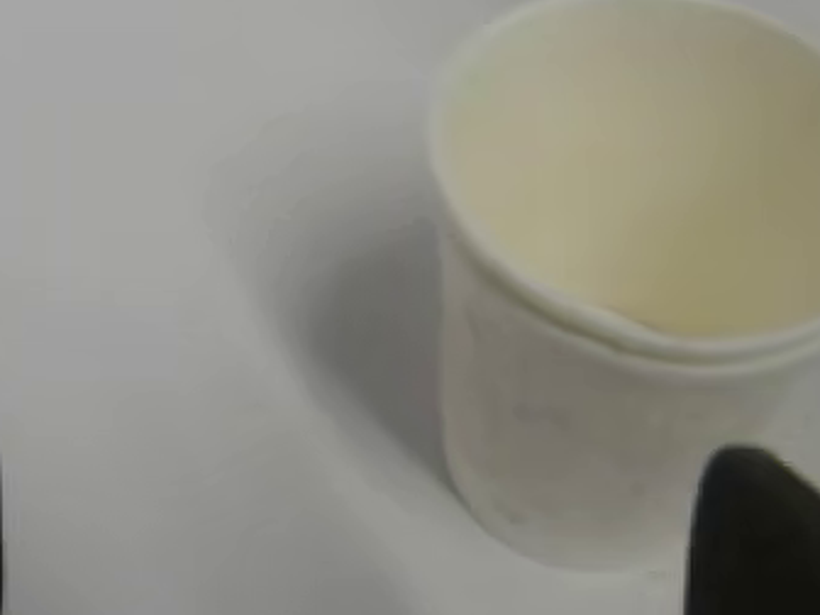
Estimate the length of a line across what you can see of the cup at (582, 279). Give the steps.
Physical span ~ 8.6 cm
Edges: (445, 437), (793, 38)
Span in pixels = sqrt((793 - 445)**2 + (437 - 38)**2) = 529 px
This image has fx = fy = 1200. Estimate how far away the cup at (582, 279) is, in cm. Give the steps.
Distance = focal length * physical span / span in pixels = 1200 * 8.6 / 529 = 19.5 cm
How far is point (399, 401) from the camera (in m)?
0.228
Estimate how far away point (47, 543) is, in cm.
20.6
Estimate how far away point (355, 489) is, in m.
0.215
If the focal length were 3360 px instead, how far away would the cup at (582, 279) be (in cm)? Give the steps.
Distance = focal length * physical span / span in pixels = 3360 * 8.6 / 529 = 54.6 cm
